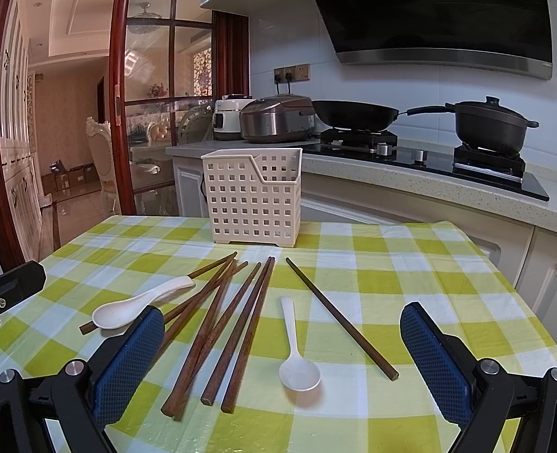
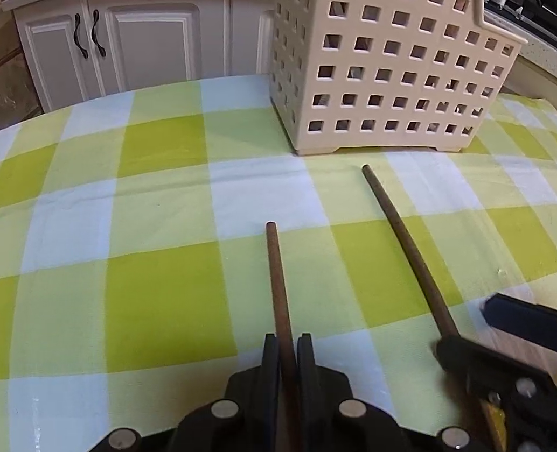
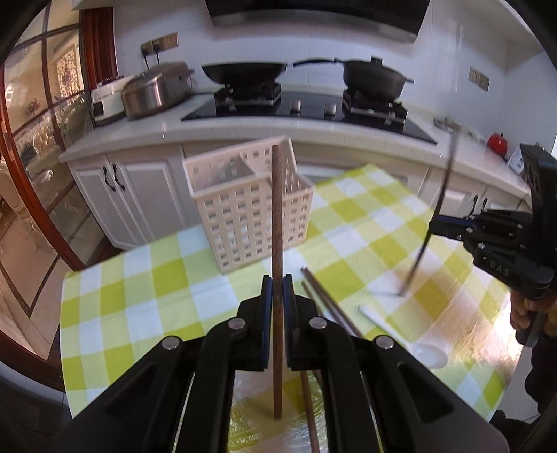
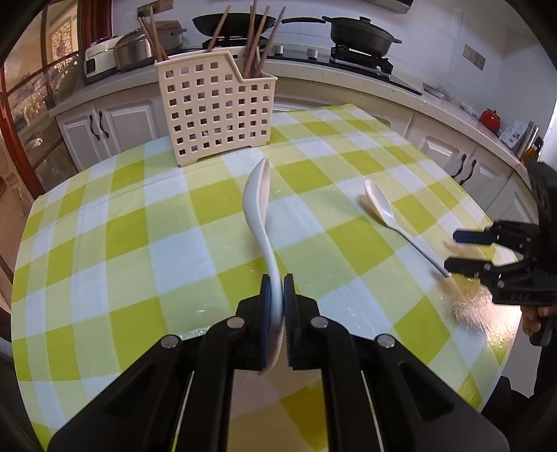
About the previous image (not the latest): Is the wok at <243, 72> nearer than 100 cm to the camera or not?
yes
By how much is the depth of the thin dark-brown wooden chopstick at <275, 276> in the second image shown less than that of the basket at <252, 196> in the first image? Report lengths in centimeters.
27.5 cm
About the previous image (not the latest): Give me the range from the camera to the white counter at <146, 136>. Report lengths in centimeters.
51.2 cm
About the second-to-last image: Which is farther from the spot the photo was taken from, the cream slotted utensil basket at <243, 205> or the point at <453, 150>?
the point at <453, 150>
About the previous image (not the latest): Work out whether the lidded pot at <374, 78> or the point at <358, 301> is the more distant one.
the lidded pot at <374, 78>
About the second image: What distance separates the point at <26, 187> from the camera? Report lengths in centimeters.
17.4 cm
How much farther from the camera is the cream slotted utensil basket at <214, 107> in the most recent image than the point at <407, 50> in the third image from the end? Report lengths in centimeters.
7.2 cm
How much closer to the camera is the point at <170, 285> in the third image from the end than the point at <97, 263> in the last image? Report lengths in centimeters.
2.2 cm
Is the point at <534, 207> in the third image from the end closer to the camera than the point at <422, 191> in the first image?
yes
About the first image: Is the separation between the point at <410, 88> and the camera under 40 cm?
no
